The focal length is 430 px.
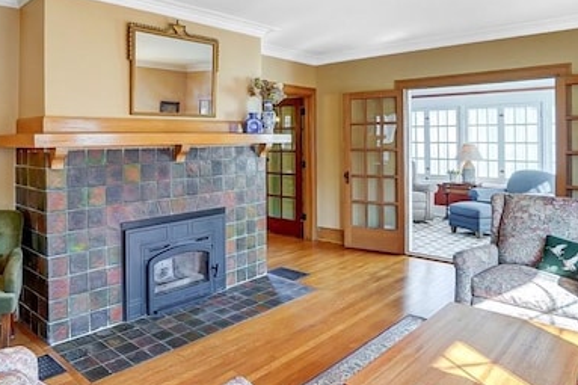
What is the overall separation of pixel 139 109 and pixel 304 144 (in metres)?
3.09

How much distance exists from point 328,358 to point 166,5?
2.82 meters

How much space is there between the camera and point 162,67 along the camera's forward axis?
130 inches

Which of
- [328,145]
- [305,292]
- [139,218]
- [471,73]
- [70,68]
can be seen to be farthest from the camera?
[328,145]

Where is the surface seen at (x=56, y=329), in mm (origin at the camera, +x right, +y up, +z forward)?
(-1577, -926, 2817)

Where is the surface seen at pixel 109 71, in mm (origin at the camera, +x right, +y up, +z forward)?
(-1337, 895, 2972)

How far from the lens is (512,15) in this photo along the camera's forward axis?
4143 mm

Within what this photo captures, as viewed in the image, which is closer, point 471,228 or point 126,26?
point 126,26

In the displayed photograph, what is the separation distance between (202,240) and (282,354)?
124 centimetres

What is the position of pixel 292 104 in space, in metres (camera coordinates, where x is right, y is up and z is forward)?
(0.01, 1.25, 6.09)

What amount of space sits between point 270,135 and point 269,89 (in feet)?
1.46

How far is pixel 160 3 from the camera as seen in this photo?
3185 millimetres

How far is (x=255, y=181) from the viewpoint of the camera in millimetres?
4280

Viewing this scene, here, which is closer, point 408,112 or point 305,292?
point 305,292

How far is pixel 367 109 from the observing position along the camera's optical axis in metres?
5.58

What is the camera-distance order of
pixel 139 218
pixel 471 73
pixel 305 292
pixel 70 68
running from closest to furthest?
pixel 70 68 < pixel 139 218 < pixel 305 292 < pixel 471 73

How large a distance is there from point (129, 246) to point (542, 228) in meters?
3.00

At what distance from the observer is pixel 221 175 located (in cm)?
390

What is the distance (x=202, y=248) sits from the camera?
147 inches

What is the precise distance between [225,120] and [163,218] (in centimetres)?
110

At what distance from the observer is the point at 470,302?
3208 mm

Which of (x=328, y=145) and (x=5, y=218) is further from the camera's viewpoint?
(x=328, y=145)

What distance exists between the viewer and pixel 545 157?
332 inches
